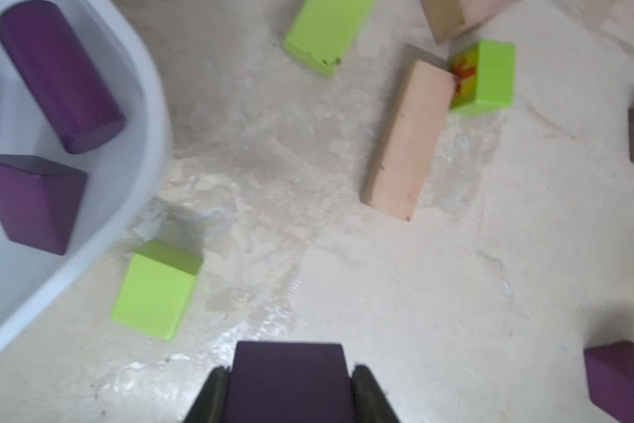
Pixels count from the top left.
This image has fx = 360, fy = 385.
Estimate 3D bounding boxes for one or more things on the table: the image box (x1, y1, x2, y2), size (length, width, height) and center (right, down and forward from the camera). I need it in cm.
- green block: [111, 241, 202, 340]; [3.4, 2.9, 3.1]; [-7.3, 3.1, 17.4] cm
- green block: [450, 40, 516, 116]; [3.0, 2.1, 2.9]; [8.1, -6.3, 18.7] cm

